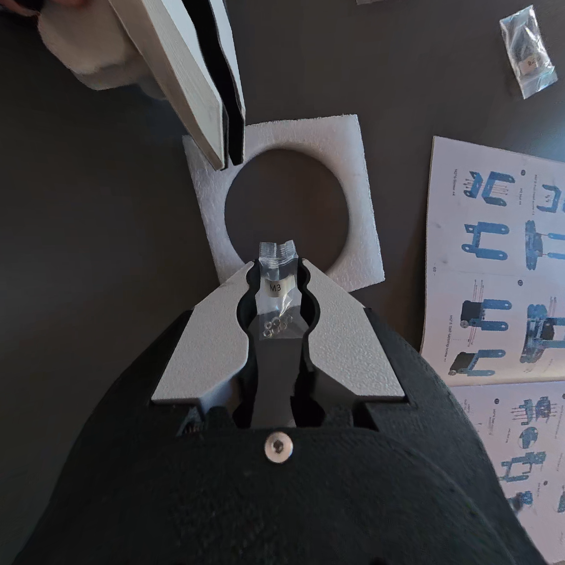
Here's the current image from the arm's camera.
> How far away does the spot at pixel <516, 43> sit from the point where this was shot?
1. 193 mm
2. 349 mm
1
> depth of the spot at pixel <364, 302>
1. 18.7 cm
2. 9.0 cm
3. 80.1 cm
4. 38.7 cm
1
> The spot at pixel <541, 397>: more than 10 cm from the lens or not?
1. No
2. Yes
2
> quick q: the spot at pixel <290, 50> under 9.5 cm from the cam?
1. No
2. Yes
1
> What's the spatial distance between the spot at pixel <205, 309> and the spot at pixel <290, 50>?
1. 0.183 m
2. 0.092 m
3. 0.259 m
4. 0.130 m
1
